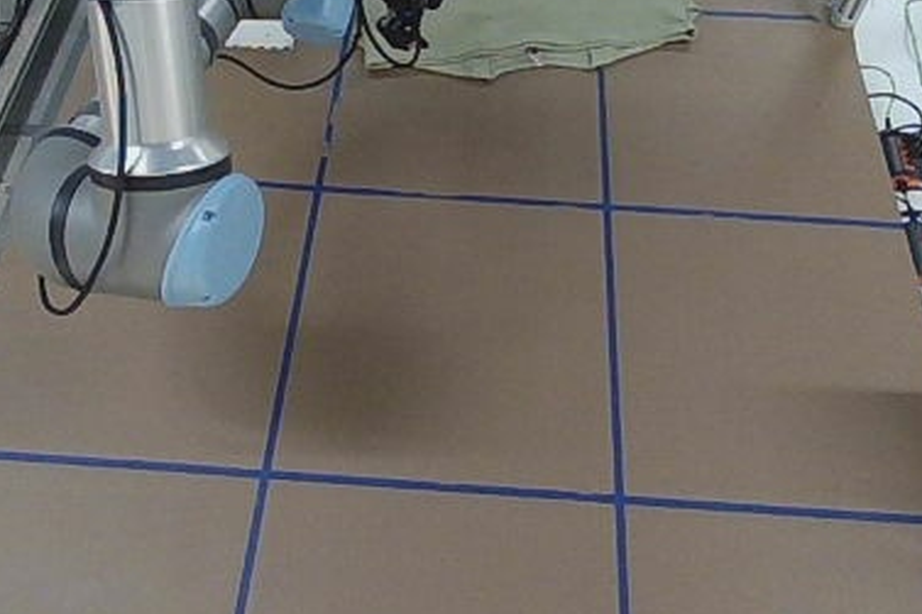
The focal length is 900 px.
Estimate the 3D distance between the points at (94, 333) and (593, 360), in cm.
61.7
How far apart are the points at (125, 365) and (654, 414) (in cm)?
63.6
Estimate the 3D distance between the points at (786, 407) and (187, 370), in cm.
71.7
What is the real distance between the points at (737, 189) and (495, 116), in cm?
35.8
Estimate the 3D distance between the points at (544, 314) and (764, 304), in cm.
28.2
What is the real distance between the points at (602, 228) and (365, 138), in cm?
36.2
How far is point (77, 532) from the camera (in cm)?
98.3
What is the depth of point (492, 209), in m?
1.230
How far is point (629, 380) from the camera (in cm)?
108.8
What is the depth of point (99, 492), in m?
1.008
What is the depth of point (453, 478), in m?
1.016
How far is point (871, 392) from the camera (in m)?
1.081
